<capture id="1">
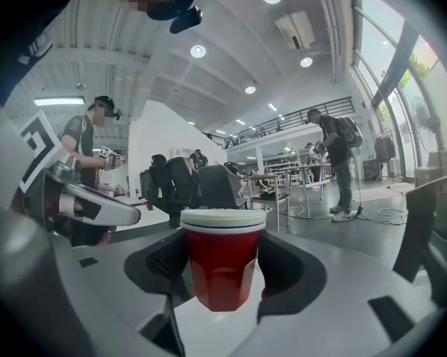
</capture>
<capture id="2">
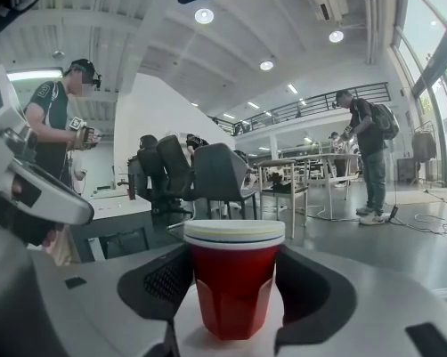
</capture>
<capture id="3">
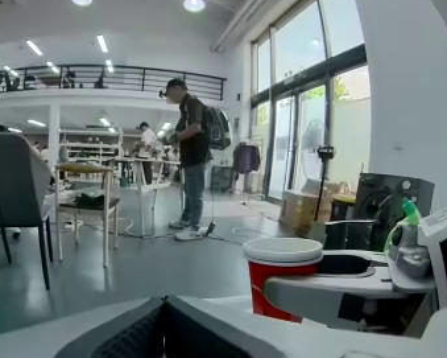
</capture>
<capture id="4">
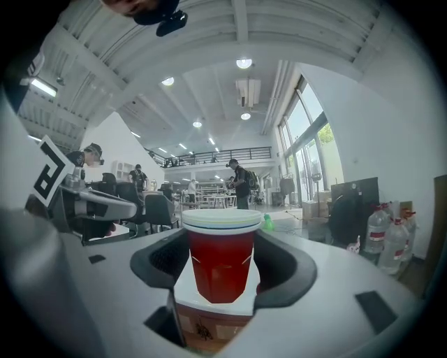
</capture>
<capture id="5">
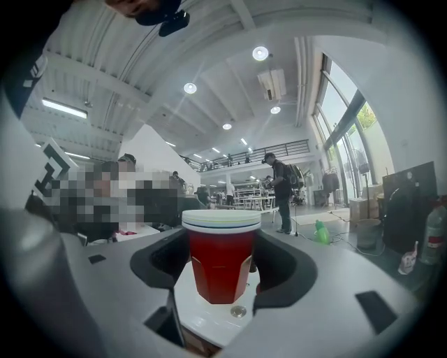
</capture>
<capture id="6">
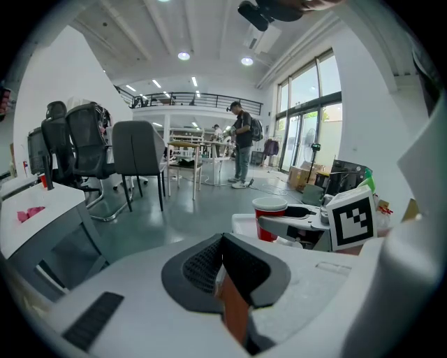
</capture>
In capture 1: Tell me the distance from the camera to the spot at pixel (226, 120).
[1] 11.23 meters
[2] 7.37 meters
2
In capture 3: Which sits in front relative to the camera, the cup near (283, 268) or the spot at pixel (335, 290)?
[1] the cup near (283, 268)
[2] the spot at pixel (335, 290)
2
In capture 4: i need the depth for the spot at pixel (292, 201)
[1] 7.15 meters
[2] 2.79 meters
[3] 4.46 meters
3
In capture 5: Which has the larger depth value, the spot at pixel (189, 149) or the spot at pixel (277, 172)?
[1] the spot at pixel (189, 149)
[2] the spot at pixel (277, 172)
1
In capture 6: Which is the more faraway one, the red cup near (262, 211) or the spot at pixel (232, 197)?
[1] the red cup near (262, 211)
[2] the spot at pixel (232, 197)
2
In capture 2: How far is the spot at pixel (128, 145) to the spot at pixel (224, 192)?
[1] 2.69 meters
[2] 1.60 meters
1
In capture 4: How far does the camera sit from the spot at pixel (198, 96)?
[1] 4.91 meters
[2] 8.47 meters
1
